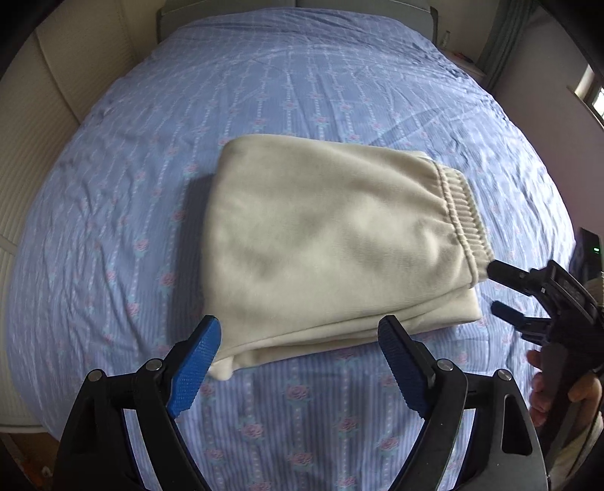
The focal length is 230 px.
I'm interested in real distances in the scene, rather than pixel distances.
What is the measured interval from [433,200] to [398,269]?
0.095 m

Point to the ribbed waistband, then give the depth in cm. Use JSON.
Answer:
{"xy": [460, 211], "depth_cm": 22.0}

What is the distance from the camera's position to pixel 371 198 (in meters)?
0.226

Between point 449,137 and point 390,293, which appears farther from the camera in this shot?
point 449,137

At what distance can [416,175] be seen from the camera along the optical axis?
0.777 ft

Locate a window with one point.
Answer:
(593, 90)

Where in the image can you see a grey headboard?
(352,5)

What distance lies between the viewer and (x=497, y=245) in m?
0.269

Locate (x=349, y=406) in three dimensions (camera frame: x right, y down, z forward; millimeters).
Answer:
(55, 158, 205)

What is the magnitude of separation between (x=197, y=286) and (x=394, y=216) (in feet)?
0.740

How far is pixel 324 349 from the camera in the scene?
21.8cm

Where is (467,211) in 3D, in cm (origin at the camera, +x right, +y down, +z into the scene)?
(20.4, -5.5, 22.0)

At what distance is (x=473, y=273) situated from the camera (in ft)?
0.628

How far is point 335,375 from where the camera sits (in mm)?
215

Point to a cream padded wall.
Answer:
[34,181]

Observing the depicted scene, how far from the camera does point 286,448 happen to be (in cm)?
18.8

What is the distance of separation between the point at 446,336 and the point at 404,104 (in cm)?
45.7

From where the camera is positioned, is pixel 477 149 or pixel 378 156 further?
pixel 477 149

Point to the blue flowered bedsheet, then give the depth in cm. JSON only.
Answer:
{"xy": [150, 159], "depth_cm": 31.8}

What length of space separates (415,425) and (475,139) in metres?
0.561

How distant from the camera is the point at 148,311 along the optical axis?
232 millimetres

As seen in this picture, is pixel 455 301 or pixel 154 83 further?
pixel 154 83
